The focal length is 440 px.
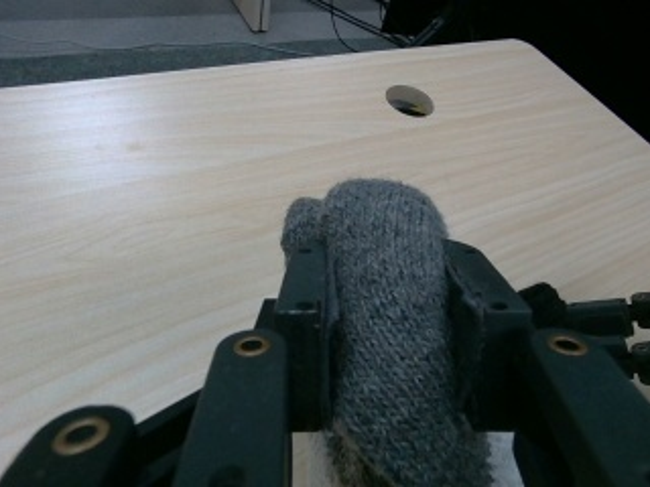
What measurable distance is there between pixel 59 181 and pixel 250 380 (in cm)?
28.5

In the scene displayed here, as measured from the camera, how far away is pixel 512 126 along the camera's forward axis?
43.4 cm

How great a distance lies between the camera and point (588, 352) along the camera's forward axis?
6.4 centimetres

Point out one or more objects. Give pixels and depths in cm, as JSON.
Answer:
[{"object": "sock", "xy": [386, 335], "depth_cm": 8.2}]

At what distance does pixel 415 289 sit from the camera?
3.40 inches

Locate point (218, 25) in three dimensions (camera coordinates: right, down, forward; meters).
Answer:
(-0.361, -0.744, 1.519)

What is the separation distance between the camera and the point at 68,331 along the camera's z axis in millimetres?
236

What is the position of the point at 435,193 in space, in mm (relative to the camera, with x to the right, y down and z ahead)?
(90, -40, 354)

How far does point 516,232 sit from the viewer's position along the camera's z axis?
34.7cm

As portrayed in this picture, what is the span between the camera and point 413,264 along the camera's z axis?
90 mm

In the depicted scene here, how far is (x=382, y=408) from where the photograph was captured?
0.255 feet

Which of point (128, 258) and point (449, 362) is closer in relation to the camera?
point (449, 362)

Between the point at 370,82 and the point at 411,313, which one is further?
the point at 370,82

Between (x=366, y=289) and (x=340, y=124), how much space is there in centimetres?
31.5

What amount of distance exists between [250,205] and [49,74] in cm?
123.5

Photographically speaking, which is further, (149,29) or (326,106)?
(149,29)

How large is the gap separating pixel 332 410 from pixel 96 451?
0.04 meters

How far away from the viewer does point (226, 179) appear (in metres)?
0.32
